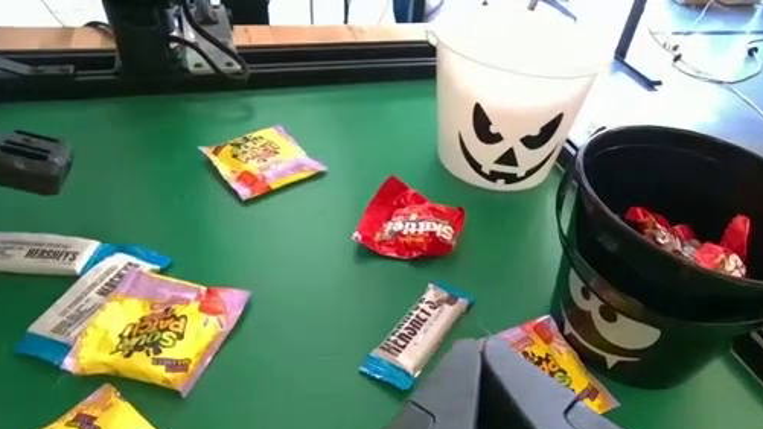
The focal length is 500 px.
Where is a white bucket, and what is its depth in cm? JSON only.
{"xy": [527, 84], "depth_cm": 36.8}
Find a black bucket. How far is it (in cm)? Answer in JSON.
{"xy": [649, 324], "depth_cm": 26.4}
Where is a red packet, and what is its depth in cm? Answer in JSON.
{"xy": [408, 227], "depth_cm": 37.9}
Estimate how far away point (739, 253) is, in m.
0.282
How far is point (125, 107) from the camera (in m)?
0.473
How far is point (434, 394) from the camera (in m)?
0.077
